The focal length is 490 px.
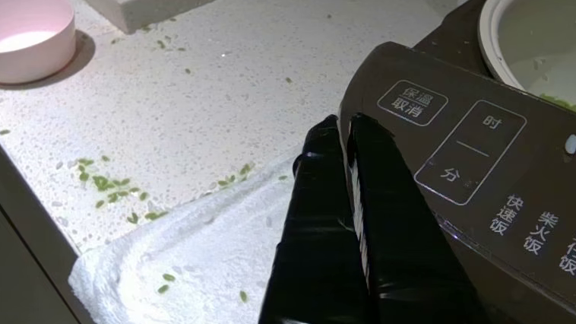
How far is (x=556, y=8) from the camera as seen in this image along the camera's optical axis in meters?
0.323

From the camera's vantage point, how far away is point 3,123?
0.464 meters

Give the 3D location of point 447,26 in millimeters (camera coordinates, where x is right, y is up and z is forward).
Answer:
(93, 79, 278)

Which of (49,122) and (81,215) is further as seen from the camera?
(49,122)

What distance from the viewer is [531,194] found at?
147 mm

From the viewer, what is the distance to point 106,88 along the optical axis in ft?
1.635

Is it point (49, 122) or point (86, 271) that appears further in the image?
point (49, 122)

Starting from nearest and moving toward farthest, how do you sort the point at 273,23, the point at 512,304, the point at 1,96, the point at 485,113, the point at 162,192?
the point at 512,304
the point at 485,113
the point at 162,192
the point at 1,96
the point at 273,23

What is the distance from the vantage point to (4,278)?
0.684 meters

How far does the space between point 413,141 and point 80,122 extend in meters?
0.379

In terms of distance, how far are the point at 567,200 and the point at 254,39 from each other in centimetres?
45.8

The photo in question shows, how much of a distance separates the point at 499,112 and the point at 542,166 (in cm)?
2.7

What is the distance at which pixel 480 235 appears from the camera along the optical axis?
14.1cm

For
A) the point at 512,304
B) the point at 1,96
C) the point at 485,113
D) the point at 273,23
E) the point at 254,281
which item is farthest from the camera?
the point at 273,23

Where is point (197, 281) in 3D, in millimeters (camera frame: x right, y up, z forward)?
(-62, -82, 338)

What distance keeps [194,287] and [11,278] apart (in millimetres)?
484

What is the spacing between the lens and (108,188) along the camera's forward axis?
0.406m

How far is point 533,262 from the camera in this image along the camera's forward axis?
0.132 metres

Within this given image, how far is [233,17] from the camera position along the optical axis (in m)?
0.593

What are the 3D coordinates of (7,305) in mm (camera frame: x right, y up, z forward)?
(-397, -203, 712)

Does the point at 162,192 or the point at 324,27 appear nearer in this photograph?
the point at 162,192

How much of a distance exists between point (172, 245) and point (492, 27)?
258 millimetres
